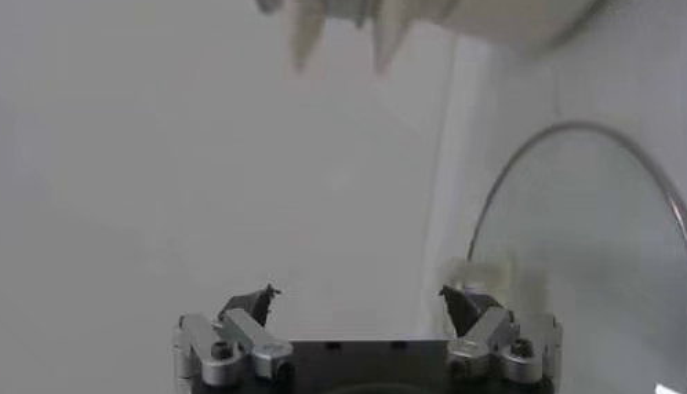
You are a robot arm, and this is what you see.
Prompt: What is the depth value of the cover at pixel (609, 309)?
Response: approximately 24.5cm

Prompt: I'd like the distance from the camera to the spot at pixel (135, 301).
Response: approximately 59.0cm

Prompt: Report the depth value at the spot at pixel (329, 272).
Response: approximately 61.8cm

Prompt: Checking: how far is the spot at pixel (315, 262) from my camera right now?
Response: approximately 61.4cm

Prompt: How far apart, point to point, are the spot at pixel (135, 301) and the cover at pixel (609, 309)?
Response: approximately 54.5cm

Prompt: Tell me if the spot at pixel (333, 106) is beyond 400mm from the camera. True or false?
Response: true

